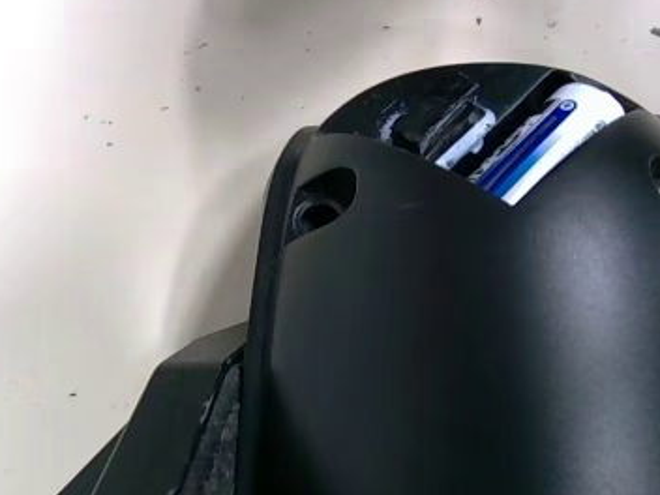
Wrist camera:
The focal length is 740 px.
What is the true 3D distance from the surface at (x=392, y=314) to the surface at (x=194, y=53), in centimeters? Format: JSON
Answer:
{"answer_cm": 7.5}
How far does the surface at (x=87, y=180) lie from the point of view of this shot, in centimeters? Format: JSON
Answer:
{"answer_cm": 12.1}
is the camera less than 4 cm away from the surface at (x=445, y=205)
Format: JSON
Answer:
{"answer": false}
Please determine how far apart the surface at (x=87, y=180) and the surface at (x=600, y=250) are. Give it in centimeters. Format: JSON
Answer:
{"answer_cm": 8.0}
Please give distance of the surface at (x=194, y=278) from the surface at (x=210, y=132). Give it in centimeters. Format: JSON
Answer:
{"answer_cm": 2.7}
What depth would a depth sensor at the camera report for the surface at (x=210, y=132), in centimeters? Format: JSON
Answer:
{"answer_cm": 12.3}
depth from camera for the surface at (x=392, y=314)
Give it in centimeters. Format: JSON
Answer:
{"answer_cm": 7.7}
